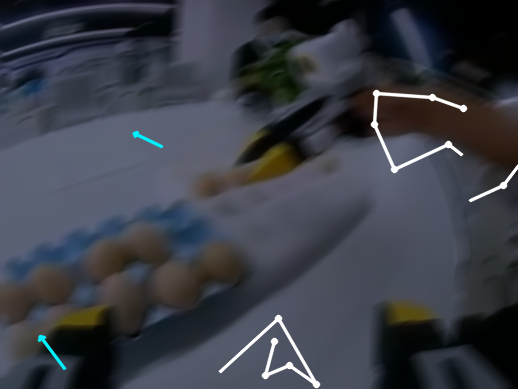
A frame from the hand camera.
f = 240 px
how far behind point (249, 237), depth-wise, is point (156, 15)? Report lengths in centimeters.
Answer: 362 cm
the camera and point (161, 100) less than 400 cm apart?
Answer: yep
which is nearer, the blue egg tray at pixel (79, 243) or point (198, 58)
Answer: the blue egg tray at pixel (79, 243)
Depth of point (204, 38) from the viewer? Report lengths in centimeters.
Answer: 270 cm
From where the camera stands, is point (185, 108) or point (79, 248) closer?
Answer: point (79, 248)
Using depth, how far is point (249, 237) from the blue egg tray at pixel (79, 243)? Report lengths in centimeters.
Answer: 18 cm
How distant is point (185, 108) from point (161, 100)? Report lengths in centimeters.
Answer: 184 cm
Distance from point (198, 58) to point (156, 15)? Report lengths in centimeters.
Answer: 280 cm
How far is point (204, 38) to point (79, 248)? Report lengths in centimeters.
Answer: 342 cm
